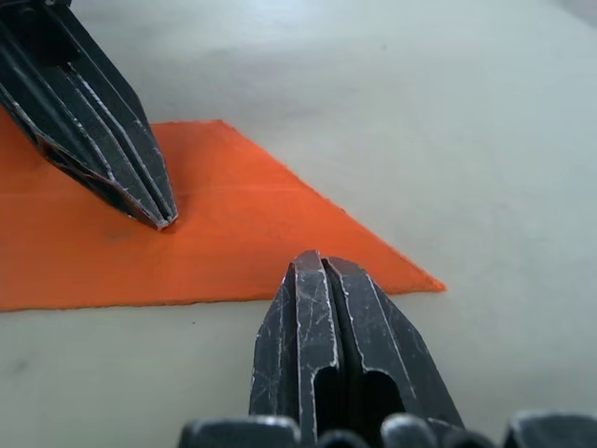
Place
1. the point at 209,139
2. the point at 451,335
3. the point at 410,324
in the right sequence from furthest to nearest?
the point at 209,139 > the point at 451,335 > the point at 410,324

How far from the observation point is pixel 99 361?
3.61 inches

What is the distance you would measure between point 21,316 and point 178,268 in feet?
0.143

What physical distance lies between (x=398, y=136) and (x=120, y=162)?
10.1 cm

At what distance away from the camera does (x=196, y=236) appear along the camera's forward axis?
0.367ft

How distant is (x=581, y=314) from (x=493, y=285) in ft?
0.083

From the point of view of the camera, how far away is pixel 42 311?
0.100 meters

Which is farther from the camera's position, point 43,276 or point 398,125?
point 398,125

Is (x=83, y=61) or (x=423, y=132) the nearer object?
(x=83, y=61)

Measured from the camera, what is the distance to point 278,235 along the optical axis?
4.49 inches

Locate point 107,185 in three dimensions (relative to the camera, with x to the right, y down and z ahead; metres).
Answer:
(-0.054, -0.010, 0.102)

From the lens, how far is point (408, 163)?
13.7 cm

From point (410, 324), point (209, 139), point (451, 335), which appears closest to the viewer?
point (410, 324)

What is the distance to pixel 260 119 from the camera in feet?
0.475

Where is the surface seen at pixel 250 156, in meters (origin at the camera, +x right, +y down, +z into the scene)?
(-0.018, -0.024, 0.132)

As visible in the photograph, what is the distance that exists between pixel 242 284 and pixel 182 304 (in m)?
0.018

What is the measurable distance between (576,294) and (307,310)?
0.302ft

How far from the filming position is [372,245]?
0.376 ft

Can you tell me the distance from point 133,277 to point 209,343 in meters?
0.030

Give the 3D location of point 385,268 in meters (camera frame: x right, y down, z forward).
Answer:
(0.026, 0.014, 0.110)

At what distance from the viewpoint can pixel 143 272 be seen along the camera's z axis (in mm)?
105

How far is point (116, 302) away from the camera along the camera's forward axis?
0.101 meters

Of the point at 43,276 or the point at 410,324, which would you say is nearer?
the point at 410,324
